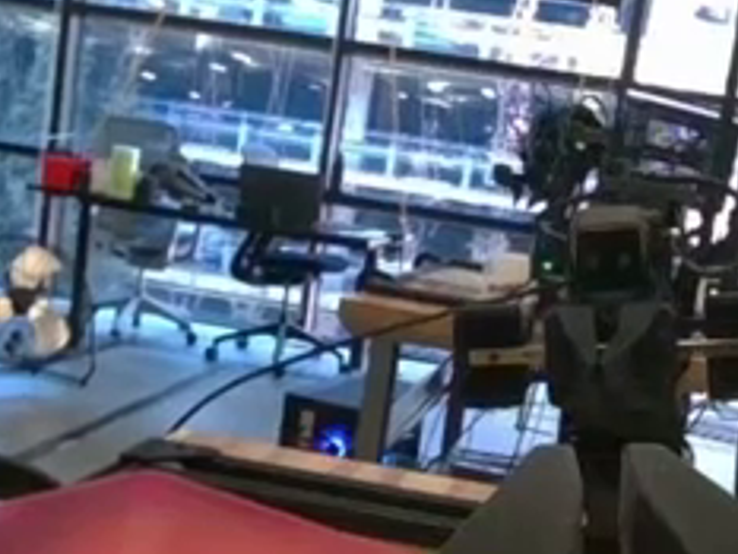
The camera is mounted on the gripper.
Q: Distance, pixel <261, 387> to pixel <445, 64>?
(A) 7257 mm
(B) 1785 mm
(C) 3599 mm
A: (B) 1785 mm
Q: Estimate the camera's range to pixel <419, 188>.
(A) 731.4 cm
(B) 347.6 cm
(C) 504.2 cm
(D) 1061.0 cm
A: (C) 504.2 cm
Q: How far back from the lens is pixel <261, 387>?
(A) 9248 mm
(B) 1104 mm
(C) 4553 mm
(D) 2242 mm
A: (C) 4553 mm
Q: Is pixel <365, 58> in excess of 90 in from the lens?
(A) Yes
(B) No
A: (A) Yes
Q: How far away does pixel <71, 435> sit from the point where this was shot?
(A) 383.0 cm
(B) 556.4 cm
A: (A) 383.0 cm
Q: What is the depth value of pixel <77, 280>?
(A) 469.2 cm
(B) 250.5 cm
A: (A) 469.2 cm
